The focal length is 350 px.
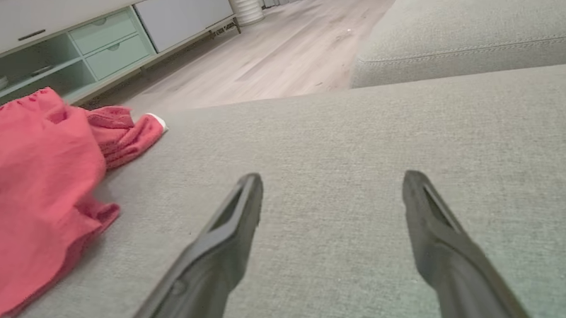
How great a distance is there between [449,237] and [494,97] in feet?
0.71

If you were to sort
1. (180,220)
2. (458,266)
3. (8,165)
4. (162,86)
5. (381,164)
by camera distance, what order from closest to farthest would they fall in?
(458,266) < (381,164) < (180,220) < (8,165) < (162,86)

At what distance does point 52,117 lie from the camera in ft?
1.14

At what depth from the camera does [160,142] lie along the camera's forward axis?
0.40 metres

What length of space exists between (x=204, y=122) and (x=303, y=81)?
120.8cm

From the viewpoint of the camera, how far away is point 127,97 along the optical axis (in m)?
2.33

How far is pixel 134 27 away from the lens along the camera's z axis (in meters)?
2.27

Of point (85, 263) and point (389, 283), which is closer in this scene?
point (389, 283)

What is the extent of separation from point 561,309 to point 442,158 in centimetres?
10.3

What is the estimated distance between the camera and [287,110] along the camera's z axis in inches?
14.18

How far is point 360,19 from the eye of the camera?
7.358 ft

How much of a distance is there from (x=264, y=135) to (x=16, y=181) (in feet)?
0.61

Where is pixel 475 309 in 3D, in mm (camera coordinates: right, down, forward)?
(35, 28, 60)

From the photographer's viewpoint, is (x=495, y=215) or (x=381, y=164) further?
(x=381, y=164)

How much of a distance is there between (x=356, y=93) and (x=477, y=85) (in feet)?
0.38

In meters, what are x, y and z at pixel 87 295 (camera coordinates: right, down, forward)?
(-0.112, 0.079, 0.215)

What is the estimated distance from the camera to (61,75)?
201.9 centimetres

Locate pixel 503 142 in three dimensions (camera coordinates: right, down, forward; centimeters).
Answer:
(13.0, -1.0, 19.1)

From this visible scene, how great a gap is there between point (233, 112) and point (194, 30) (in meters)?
2.50

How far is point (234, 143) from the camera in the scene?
320 mm

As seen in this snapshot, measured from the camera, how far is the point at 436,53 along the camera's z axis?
485mm

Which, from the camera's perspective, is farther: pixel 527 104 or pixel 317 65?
pixel 317 65

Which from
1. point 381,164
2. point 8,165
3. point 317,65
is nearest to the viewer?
point 381,164
